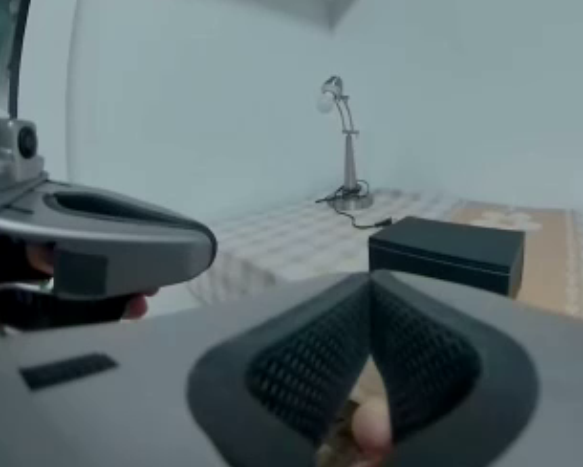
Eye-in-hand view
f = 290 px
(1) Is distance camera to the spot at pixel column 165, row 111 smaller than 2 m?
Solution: yes
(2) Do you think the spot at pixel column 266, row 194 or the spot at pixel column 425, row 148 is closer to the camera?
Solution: the spot at pixel column 425, row 148
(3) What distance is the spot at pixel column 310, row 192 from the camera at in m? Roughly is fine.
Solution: about 1.14 m
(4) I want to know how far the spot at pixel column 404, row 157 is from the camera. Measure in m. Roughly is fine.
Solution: about 0.95 m
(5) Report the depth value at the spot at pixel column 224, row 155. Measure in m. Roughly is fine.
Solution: about 0.91 m
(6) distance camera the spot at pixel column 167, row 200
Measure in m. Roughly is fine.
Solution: about 0.84 m
